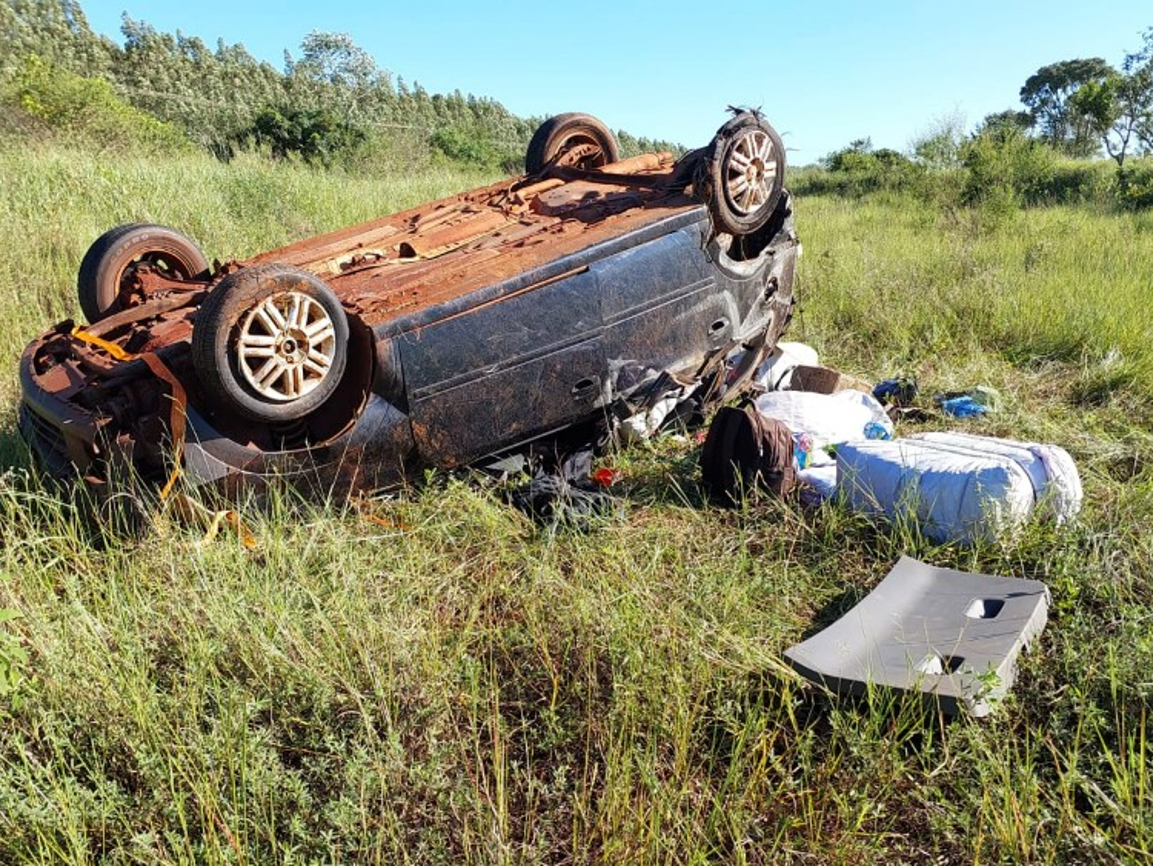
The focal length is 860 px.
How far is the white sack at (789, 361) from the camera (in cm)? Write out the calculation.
Edge pixels: (756, 387), (815, 349)
True span: about 39.6 cm
Span in pixels = sqrt((815 - 756)^2 + (387 - 349)^2) = 70 px
Depth = focal length * true span / span in pixels = 860 * 39.6 / 70 = 486.5 cm
